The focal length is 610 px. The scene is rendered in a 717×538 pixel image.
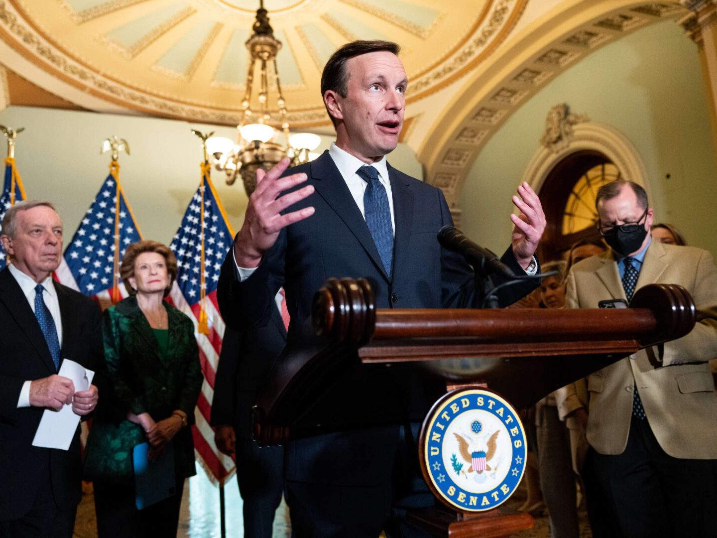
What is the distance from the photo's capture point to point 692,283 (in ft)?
6.86

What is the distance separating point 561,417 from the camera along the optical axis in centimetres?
240

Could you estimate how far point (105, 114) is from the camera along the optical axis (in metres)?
6.86

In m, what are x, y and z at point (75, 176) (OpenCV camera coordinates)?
(-3.03, -0.99, 6.46)

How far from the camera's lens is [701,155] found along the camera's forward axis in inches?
191

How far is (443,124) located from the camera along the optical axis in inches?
289

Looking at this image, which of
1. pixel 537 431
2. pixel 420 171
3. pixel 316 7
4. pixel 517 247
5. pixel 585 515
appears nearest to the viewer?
pixel 517 247

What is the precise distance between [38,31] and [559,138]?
5404 millimetres

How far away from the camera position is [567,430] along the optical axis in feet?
9.90

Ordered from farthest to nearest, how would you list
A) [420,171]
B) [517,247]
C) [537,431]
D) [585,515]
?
1. [420,171]
2. [585,515]
3. [537,431]
4. [517,247]

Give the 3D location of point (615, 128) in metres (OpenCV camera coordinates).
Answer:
(2.39, -1.31, 5.72)

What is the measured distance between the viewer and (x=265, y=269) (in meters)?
1.07

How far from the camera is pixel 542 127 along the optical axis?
6838 millimetres

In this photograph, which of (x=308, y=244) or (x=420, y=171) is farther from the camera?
(x=420, y=171)

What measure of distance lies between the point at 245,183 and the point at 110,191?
3.57 ft

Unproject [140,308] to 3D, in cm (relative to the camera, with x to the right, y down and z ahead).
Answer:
(-99, 18, 273)

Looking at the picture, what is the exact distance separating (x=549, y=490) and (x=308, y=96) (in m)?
5.74

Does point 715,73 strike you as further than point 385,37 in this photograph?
No

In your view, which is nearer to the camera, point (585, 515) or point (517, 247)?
point (517, 247)

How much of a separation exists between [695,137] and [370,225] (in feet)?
15.4

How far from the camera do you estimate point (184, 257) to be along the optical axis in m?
4.84

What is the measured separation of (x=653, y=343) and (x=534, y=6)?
543 cm

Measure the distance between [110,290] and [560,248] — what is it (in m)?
4.74
